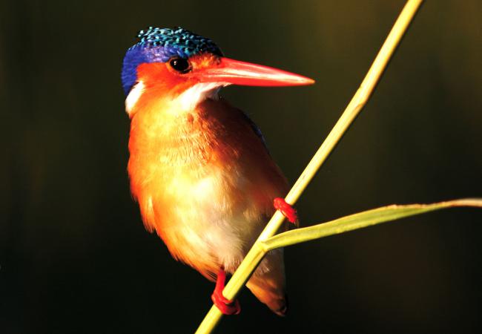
Need depth of the kingfisher from the camera. Use m.

0.269m

